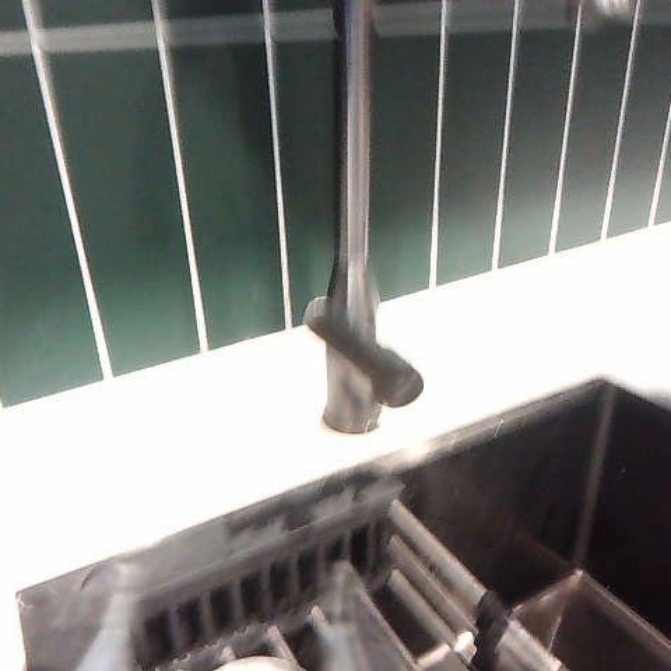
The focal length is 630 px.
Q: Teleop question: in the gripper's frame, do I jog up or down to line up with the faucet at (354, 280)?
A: Down.
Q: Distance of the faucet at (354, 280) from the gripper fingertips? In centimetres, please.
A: Approx. 37 centimeters.
